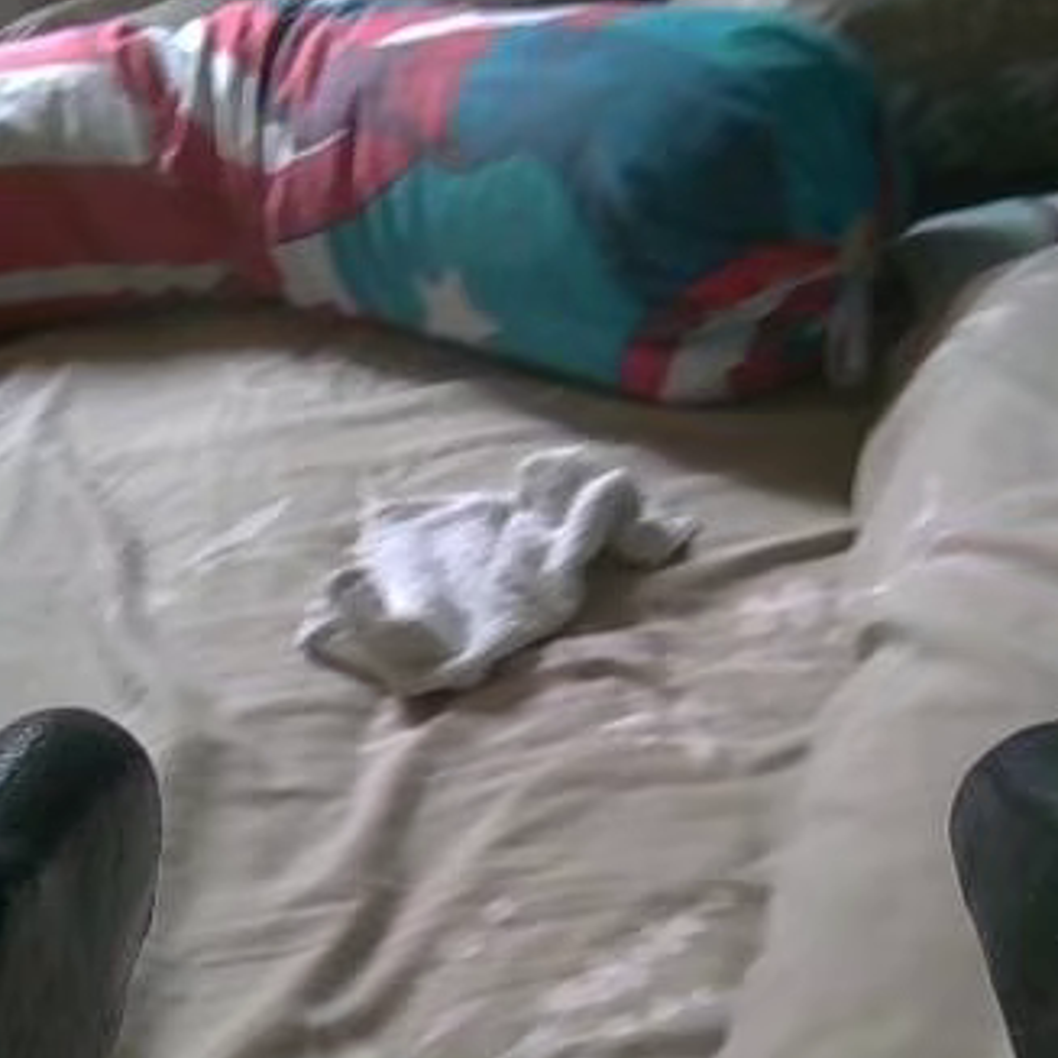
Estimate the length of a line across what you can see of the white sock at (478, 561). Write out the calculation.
True size ≈ 17.8 cm
Opposite edges: (317, 662), (628, 469)
Apparent size = √((628 - 317)² + (662 - 469)²) = 366 px
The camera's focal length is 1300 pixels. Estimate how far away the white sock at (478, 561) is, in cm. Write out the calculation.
Depth = focal length · true size / apparent size = 1300 · 17.8 / 366 = 63.2 cm
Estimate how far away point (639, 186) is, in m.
0.641
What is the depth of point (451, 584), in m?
0.620
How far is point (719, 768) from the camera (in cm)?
52.0
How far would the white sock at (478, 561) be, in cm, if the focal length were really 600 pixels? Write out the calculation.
Depth = focal length · true size / apparent size = 600 · 17.8 / 366 = 29.2 cm
